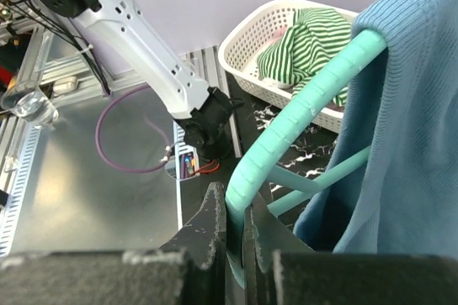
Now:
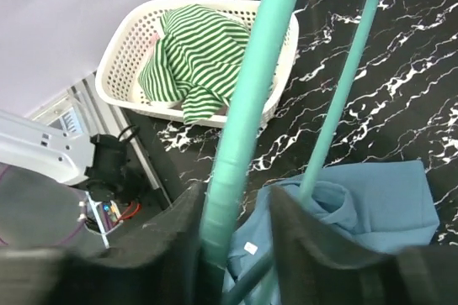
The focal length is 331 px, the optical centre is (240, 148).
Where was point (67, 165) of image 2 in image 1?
[181, 99]
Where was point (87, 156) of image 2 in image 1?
[199, 100]
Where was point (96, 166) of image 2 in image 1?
[202, 111]
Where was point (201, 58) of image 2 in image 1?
[325, 52]
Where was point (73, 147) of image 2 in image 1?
[192, 86]
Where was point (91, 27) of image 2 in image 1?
[229, 5]
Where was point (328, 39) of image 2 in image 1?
hidden
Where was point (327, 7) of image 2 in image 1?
hidden
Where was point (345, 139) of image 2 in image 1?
hidden
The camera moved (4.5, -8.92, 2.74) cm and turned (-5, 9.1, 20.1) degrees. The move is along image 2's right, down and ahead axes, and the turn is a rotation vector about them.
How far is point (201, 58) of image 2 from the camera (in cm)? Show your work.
Same point in image 1: (325, 52)
Lens distortion: small
Without the rotation = (325, 52) rotated by (5, -9.1, -20.1) degrees = (230, 8)
Shift in y = 8 - 58 = -50 px
Pixels from centre = 8 - 148 = -140 px
Depth = (focal length * move down - pixels from centre * move ahead) / shift = (331 * (-8.92) - (-140) * 2.74) / (-50) = (-2952.52 - (-383.6)) / (-50) = -2568.92 / (-50) = 51.4 cm
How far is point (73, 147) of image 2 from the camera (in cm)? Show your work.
Same point in image 1: (192, 86)
Lens distortion: small
Without the rotation = (192, 86) rotated by (5, -9.1, -20.1) degrees = (111, 84)
Shift in y = 84 - 147 = -63 px
Pixels from centre = 84 - 148 = -64 px
Depth = (focal length * move down - pixels from centre * move ahead) / shift = (331 * (-8.92) - (-64) * 2.74) / (-63) = (-2952.52 - (-175.36)) / (-63) = -2777.16 / (-63) = 44.1 cm
